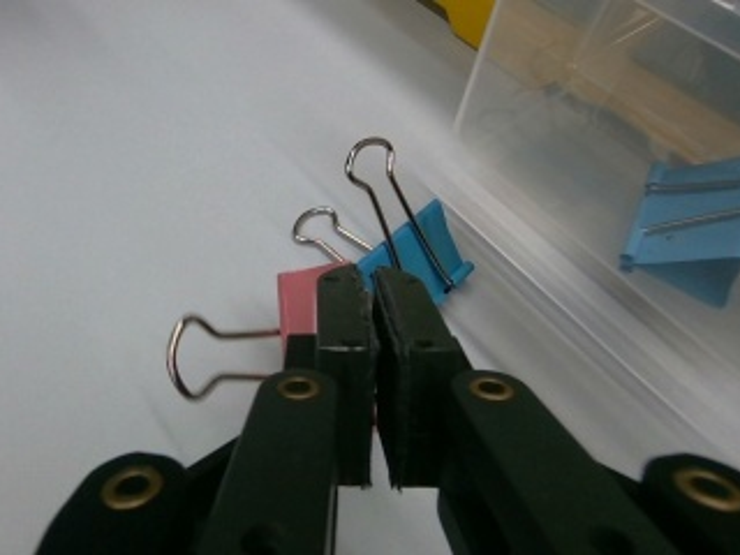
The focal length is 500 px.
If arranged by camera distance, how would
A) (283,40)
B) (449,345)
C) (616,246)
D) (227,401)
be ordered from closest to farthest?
(449,345) < (227,401) < (616,246) < (283,40)

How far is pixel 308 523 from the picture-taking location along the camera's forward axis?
0.047 metres

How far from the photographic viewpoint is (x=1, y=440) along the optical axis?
0.120 m

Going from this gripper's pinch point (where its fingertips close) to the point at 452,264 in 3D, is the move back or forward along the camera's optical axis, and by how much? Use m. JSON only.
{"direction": "forward", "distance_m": 0.047}

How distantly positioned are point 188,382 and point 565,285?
123mm

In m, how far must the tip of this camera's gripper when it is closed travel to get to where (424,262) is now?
0.045

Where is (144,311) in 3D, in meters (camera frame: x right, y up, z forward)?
(-0.068, -0.010, 0.145)

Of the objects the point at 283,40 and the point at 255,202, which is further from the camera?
the point at 283,40

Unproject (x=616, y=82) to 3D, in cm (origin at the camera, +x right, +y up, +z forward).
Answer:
(9.7, 7.7, 20.8)

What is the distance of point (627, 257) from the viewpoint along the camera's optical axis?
0.143 metres

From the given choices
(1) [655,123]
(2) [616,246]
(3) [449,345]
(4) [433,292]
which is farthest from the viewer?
(1) [655,123]

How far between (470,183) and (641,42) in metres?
0.083

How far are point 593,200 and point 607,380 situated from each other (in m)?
0.073

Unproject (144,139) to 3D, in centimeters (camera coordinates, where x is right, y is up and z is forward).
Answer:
(-8.5, 5.2, 18.2)

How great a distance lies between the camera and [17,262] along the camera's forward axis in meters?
0.147

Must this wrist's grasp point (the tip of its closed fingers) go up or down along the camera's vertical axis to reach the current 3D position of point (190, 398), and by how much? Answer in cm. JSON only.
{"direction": "down", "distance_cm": 2.7}

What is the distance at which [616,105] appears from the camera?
0.693 feet

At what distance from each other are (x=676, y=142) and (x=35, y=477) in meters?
0.239

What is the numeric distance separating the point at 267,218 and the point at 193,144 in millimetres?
45

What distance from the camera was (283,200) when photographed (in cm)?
17.5

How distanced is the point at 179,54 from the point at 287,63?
0.156 ft

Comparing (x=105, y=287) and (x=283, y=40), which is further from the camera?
(x=283, y=40)

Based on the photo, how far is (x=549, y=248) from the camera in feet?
0.590

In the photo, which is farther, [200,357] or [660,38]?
[660,38]

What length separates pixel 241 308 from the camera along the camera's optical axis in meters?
0.151

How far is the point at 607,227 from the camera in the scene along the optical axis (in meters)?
0.189

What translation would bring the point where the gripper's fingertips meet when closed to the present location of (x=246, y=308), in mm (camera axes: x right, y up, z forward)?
(-36, -3, 38)
